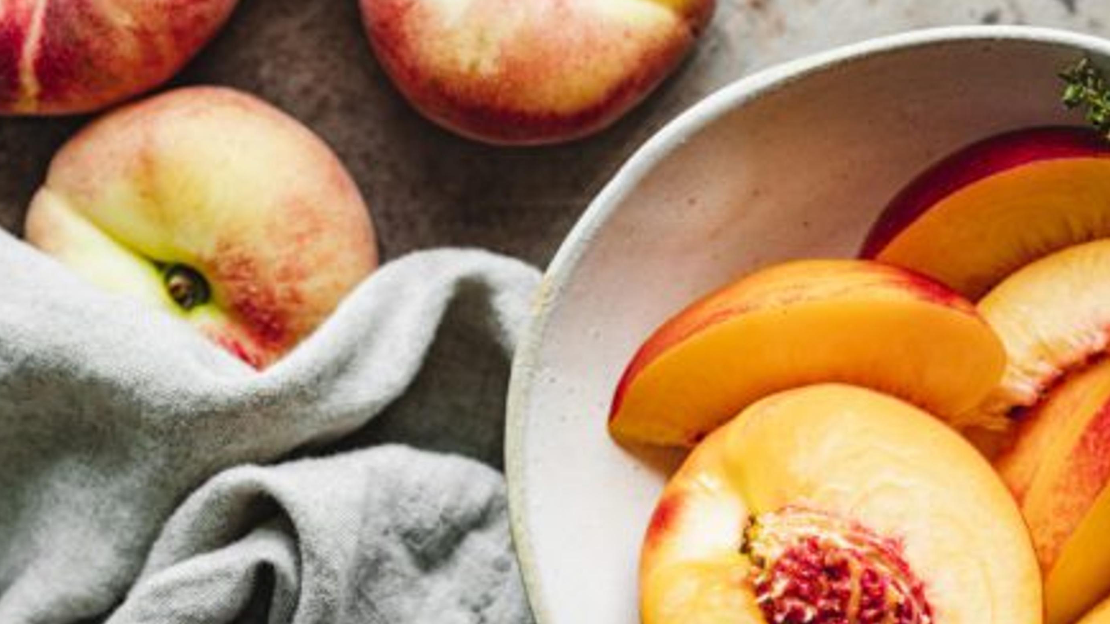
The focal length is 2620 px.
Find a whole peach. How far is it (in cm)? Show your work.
Location: (209, 216)
Opposite edges: (50, 167), (374, 265)
Size in the image = sqrt((374 - 50)**2 + (265 - 167)**2) = 338 px
True size ~ 6.7 cm
Depth = focal length * true size / size in the image = 2620 * 6.7 / 338 = 51.9 cm
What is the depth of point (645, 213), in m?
0.48
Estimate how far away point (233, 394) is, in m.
0.50
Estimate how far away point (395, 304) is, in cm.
51.7
